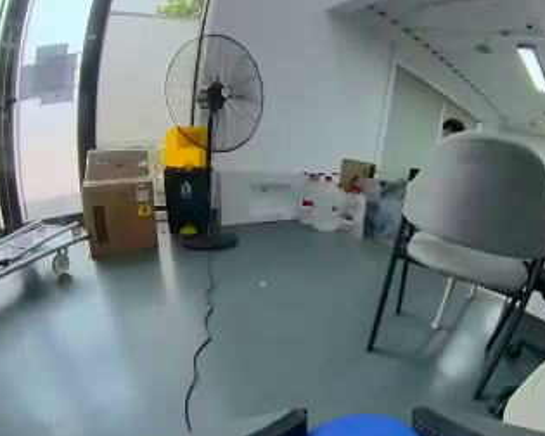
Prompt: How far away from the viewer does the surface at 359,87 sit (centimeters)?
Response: 314

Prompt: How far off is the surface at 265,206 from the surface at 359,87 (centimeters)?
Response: 191

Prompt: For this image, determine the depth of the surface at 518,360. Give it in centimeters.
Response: 66

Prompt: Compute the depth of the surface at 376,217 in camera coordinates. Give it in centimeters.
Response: 305

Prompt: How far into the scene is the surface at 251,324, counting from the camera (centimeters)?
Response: 106

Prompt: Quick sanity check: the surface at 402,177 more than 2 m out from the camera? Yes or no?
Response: yes

